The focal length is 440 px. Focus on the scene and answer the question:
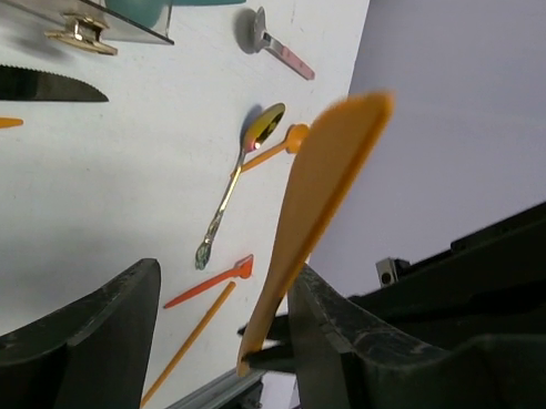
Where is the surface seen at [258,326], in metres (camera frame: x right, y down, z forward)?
(-0.005, 0.041, 0.146)

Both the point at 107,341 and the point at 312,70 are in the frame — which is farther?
the point at 312,70

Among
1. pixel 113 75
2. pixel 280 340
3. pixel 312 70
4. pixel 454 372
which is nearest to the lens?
pixel 454 372

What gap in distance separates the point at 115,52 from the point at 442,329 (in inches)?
8.68

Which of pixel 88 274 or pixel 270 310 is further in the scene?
pixel 88 274

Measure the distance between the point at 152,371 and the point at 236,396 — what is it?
225 millimetres

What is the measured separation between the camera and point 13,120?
0.243 m

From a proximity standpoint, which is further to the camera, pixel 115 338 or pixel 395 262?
pixel 395 262

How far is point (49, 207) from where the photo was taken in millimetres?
279

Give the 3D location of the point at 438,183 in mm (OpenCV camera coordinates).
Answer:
(291, -36, 793)

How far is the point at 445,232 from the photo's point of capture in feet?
2.583

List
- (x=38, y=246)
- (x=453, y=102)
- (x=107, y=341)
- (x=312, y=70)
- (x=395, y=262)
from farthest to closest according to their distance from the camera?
1. (x=453, y=102)
2. (x=312, y=70)
3. (x=38, y=246)
4. (x=395, y=262)
5. (x=107, y=341)

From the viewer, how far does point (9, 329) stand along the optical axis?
10.63 inches

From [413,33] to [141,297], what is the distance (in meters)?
0.821

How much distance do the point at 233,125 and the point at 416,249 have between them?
0.484 metres

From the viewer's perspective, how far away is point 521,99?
747 millimetres

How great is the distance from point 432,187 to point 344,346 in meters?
0.772

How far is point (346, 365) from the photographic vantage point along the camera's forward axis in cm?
6.6

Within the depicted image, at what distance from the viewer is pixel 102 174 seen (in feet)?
1.033

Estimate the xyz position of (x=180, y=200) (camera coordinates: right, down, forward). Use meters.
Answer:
(-0.088, -0.004, 0.408)

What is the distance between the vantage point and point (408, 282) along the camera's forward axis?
0.545 feet

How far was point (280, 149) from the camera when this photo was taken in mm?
568

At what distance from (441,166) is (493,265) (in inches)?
26.51
